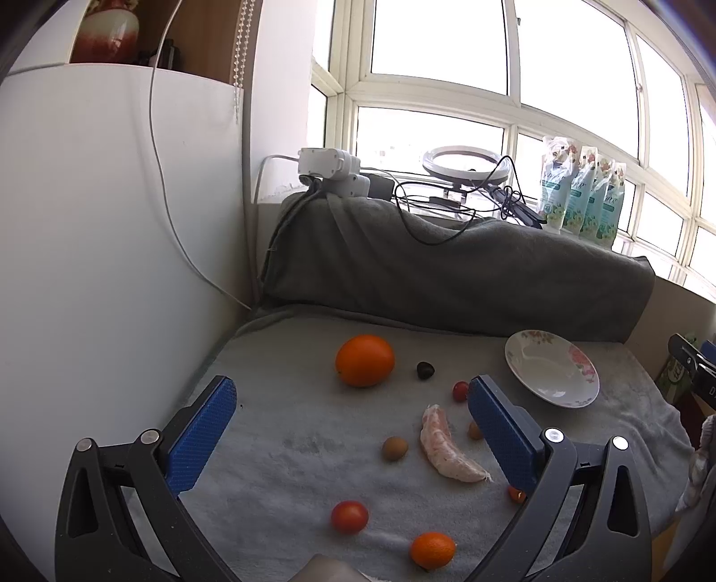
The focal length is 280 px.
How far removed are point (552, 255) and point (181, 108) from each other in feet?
1.830

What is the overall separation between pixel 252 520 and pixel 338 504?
0.080m

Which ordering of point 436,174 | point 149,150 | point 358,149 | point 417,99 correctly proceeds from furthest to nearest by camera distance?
point 358,149
point 417,99
point 436,174
point 149,150

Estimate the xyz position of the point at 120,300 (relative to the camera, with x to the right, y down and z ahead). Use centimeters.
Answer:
(-22.7, 0.3, 19.8)

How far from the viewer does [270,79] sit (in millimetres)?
368

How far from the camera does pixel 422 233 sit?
0.355 meters

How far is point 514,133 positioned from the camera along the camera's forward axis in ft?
2.821

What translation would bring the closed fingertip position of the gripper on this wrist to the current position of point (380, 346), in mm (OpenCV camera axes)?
(34, 26, 202)

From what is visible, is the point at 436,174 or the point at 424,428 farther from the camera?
the point at 436,174

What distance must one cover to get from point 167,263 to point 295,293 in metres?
0.223

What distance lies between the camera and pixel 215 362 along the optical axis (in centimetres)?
34.9

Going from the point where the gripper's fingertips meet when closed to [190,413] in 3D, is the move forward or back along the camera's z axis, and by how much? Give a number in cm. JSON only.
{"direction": "back", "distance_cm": 5.3}

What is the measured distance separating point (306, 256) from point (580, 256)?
1.548ft

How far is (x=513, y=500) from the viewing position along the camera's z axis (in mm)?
184

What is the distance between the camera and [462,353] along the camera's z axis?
1.316 feet

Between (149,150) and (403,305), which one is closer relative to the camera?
(149,150)

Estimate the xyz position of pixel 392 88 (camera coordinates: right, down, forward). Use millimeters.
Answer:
(156, -826, 854)

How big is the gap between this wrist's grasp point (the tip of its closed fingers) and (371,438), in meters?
0.182

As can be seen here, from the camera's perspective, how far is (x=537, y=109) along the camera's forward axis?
2.560 ft

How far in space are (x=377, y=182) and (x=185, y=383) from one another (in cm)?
41.7

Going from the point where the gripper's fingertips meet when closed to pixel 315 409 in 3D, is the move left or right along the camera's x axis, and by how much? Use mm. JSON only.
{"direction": "left", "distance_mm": 43}

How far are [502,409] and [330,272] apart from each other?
379 mm

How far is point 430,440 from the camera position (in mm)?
249

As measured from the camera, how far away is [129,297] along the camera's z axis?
0.210 meters

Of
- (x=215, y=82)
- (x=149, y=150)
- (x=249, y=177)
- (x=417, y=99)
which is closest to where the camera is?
(x=149, y=150)

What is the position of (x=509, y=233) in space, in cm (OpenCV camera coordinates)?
(23.2, -9.5, 35.4)

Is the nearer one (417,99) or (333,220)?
(333,220)
